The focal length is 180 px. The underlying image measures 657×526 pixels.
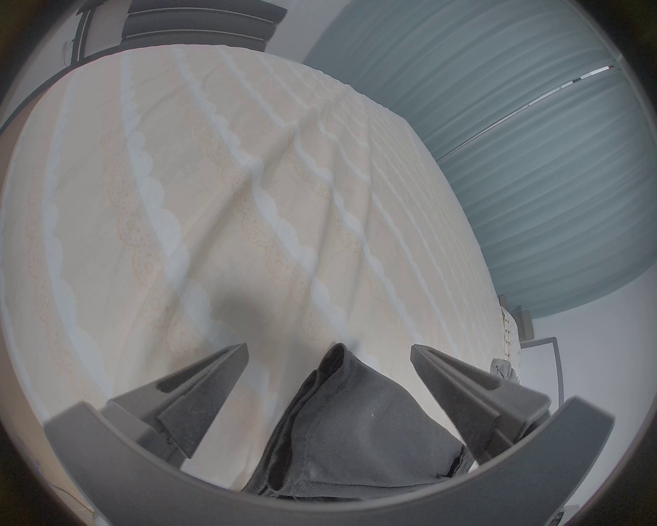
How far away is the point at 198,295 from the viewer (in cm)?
8.5

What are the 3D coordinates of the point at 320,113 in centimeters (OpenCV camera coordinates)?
(-1.1, -23.2, 22.3)

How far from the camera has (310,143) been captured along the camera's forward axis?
7.33 inches

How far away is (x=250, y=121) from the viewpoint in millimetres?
147

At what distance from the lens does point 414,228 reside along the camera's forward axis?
27.9 cm

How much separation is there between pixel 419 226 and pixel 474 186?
127.6cm

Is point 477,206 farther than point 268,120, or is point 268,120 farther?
point 477,206

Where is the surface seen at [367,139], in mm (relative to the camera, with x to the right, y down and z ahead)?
(76, -234, 290)

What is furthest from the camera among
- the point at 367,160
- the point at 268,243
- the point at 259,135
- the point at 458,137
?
the point at 458,137

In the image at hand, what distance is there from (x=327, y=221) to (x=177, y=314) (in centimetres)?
13.3

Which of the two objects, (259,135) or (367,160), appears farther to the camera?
(367,160)

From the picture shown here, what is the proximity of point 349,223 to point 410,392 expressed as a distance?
0.659 feet

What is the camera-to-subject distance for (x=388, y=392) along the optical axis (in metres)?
0.14

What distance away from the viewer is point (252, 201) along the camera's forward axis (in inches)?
4.79

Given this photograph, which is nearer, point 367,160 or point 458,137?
point 367,160

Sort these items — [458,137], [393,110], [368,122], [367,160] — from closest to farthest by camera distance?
[367,160] < [368,122] < [458,137] < [393,110]

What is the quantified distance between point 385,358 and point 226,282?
153mm

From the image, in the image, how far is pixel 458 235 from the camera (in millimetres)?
504

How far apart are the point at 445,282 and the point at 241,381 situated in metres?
0.35

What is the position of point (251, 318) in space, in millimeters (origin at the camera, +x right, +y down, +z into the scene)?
(-46, 34, 100)

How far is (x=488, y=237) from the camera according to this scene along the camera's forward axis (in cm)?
111.6

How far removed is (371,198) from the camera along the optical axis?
217 mm

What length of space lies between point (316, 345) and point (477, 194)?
1564 millimetres
